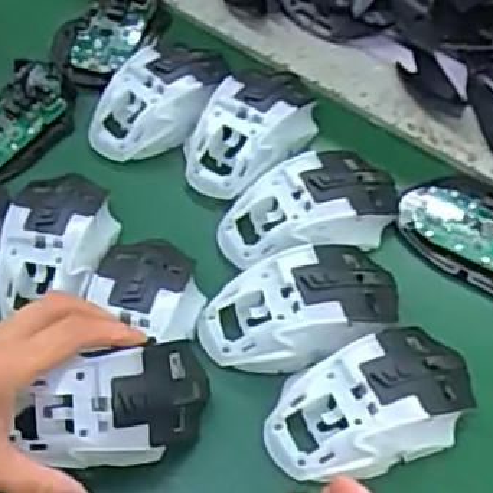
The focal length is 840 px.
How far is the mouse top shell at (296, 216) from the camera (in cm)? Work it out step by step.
Edge pixels: (219, 223), (398, 197)
Physical span: about 11.4 cm
Span in the image = sqrt((398 - 219)^2 + (223 - 197)^2) = 181 px
Distance = focal length * physical span / span in the image = 840 * 11.4 / 181 = 52.9 cm
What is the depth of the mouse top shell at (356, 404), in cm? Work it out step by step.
Edge pixels: (264, 446), (467, 365)
Physical span: about 11.8 cm
Span in the image = sqrt((467 - 264)^2 + (446 - 365)^2) = 219 px
Distance = focal length * physical span / span in the image = 840 * 11.8 / 219 = 45.3 cm
